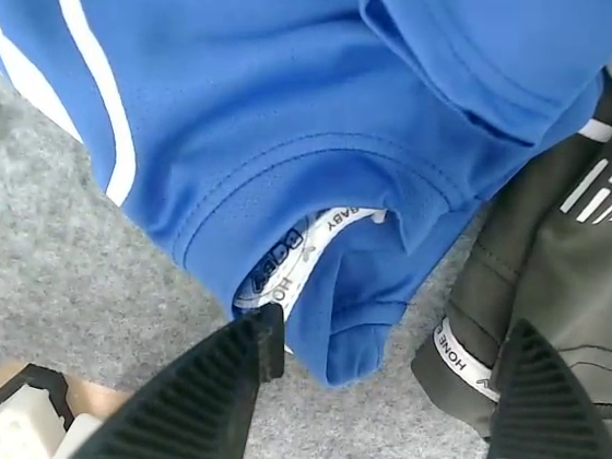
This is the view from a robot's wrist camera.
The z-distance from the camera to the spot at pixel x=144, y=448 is 8.1 centimeters.
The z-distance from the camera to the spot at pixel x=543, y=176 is 15.3 centimeters.
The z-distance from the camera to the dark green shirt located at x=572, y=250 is 15.4 centimeters.
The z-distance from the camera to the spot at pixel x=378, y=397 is 20.3 centimeters.
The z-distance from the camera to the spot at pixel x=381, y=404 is 20.5 centimeters.
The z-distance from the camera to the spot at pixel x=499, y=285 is 16.4 centimeters.
